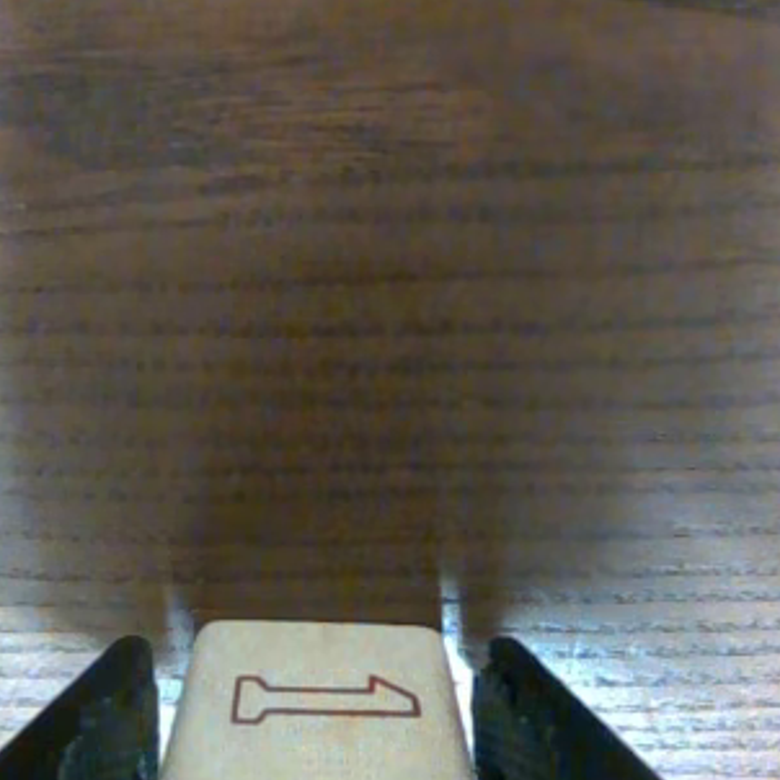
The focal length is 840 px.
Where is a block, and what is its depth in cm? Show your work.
Position in the image: (316, 760)
Endpoints: (171, 738), (463, 738)
Size in the image = 463 - 171 = 292 px
Physical size ~ 2.8 cm
Distance = focal length * physical size / size in the image = 840 * 2.8 / 292 = 8.1 cm
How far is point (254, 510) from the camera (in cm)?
9.5
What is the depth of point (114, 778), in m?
0.077
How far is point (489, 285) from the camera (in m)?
0.087
